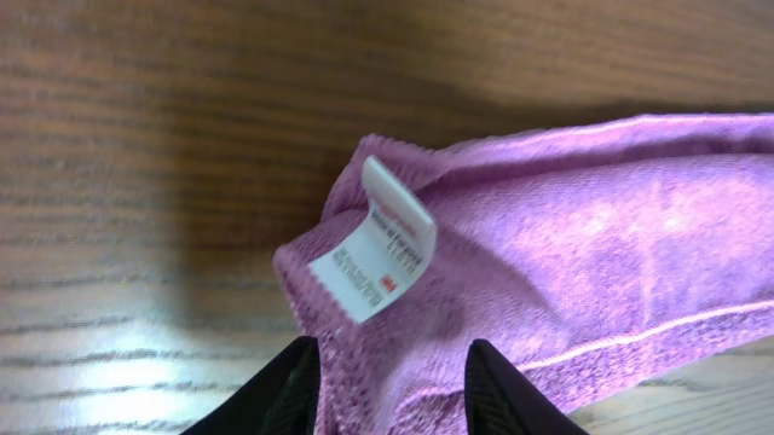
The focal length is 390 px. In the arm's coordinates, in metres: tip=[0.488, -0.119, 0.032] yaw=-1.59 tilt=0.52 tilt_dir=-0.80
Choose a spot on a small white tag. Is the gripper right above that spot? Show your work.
Small white tag: at (377, 261)
Going straight down, the gripper lands at: (378, 347)
Error right in the image ≈ -0.002 m
Error up in the image ≈ 0.024 m
Image right, in the arm's axes = (cos(yaw), sin(yaw)) = (cos(-1.59), sin(-1.59)) = (-0.019, -1.000)
Image up, in the arm's axes = (-sin(yaw), cos(yaw)) = (1.000, -0.019)
Move = error right · image right + error up · image up = -0.002 · (-0.019, -1.000) + 0.024 · (1.000, -0.019) = (0.024, 0.002) m
New position = tip + move = (0.488, -0.119) + (0.024, 0.002) = (0.512, -0.117) m
Length of the move = √(0.024² + 0.002²) = 0.024 m
Lined up (within 0.02 m)? 0.024 ≥ 0.02, so no
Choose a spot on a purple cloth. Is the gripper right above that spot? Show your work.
Purple cloth: at (600, 270)
Going straight down, the gripper lands at: (378, 347)
Error right in the image ≈ 0.099 m
Error up in the image ≈ 0.009 m
Image right, in the arm's axes = (cos(yaw), sin(yaw)) = (cos(-1.59), sin(-1.59)) = (-0.019, -1.000)
Image up, in the arm's axes = (-sin(yaw), cos(yaw)) = (1.000, -0.019)
Move = error right · image right + error up · image up = 0.099 · (-0.019, -1.000) + 0.009 · (1.000, -0.019) = (0.007, -0.099) m
New position = tip + move = (0.488, -0.119) + (0.007, -0.099) = (0.495, -0.218) m
Length of the move = √(0.007² + (-0.099)²) = 0.099 m
Lined up (within 0.02 m)? 0.099 ≥ 0.02, so no
